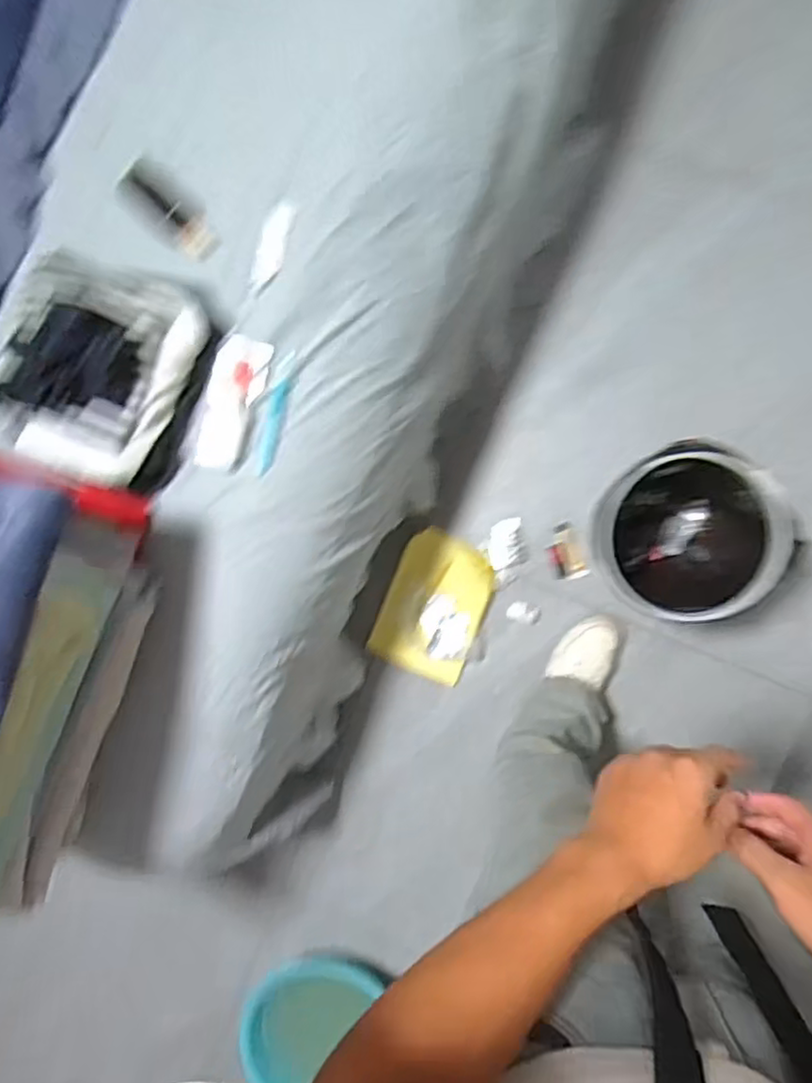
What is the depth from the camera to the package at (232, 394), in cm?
81.8
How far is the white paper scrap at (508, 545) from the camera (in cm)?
124.6
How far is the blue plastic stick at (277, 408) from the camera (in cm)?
82.9
